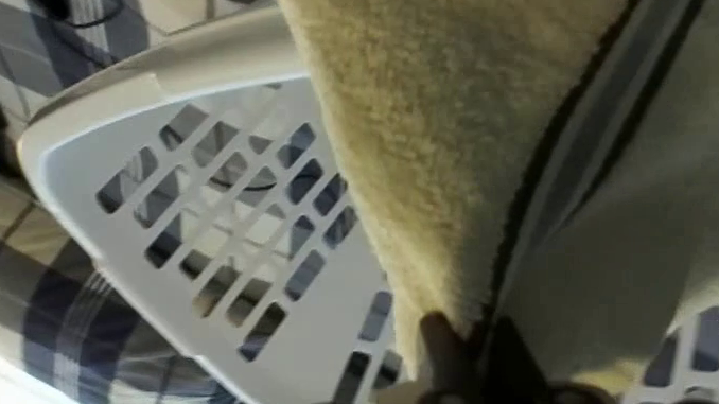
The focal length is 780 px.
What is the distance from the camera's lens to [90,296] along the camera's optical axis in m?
1.227

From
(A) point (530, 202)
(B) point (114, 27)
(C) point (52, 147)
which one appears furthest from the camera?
(B) point (114, 27)

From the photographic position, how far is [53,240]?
1229 millimetres

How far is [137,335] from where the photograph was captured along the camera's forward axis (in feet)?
4.050

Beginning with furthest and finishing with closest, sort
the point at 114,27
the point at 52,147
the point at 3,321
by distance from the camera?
the point at 3,321 > the point at 114,27 > the point at 52,147

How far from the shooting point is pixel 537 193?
15.4 centimetres

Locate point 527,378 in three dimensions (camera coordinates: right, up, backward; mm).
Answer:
(30, -31, -138)

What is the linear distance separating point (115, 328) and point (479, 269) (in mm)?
1169

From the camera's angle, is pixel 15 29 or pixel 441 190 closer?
pixel 441 190

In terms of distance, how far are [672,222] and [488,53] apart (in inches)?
2.27

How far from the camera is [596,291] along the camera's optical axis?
0.167 m

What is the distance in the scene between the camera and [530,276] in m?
0.162

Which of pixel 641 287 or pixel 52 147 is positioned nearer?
pixel 641 287

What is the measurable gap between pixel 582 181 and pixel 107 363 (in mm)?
1198

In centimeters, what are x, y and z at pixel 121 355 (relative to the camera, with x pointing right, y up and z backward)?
(-38.6, -25.0, -123.2)

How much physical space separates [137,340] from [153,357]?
3.8cm

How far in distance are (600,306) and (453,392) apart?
5.4 centimetres

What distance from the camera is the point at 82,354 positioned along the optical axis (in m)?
1.234

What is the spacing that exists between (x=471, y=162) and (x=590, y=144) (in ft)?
0.081

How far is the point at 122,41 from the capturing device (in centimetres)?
85.5

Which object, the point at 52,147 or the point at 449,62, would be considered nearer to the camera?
the point at 449,62

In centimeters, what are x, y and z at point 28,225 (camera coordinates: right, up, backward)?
(-53.2, -3.8, -123.0)

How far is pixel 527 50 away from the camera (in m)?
0.154
